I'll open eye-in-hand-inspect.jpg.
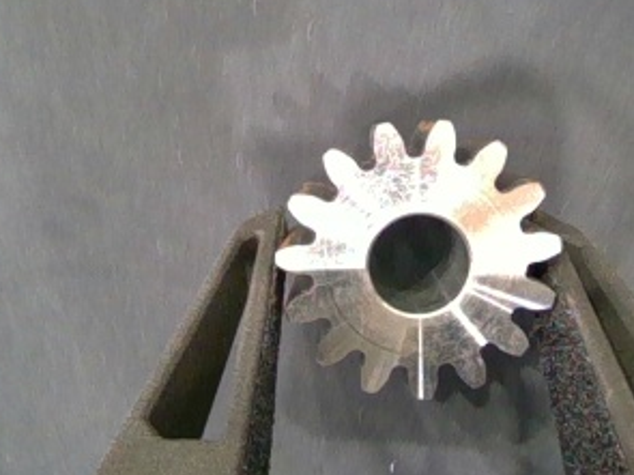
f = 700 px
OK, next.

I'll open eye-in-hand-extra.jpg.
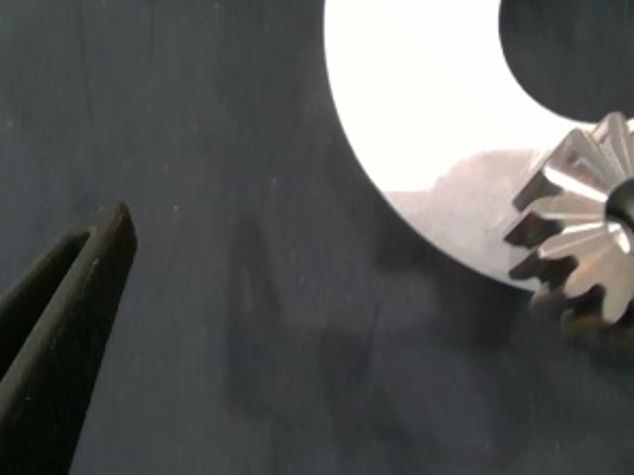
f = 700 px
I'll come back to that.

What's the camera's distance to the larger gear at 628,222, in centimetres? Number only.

13.0

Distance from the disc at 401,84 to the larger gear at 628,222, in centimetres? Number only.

7.0

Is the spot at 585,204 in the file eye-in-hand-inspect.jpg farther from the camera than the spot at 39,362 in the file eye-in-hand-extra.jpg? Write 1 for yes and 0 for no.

1

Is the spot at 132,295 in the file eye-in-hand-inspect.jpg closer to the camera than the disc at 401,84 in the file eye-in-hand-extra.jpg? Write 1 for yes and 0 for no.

1

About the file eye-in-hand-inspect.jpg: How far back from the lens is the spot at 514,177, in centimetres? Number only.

13.6

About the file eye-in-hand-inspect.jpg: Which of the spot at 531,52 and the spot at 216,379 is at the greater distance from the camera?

spot at 531,52

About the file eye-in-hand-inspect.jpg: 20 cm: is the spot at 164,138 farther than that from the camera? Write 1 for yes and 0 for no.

0

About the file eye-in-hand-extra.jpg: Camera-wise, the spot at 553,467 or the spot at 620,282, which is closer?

spot at 620,282

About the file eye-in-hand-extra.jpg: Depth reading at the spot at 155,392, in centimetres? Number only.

20.6

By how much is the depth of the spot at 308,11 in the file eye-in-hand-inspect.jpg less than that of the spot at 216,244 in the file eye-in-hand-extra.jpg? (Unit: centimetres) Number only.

6.3

